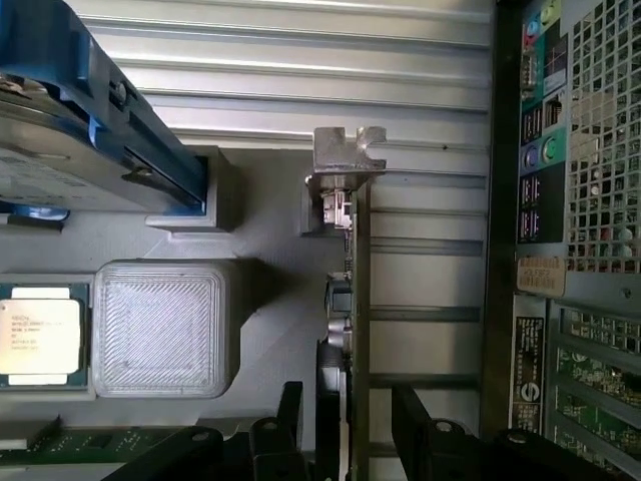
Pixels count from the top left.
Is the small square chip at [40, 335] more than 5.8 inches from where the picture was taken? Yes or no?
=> yes
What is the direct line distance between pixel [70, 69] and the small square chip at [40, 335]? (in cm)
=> They're about 17.3 centimetres apart.
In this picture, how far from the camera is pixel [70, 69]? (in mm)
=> I'd estimate 71 millimetres.
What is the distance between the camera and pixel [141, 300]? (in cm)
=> Its depth is about 7.8 centimetres.
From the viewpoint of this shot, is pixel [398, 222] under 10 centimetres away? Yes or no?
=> no
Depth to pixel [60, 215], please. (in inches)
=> 8.2 inches, roughly.
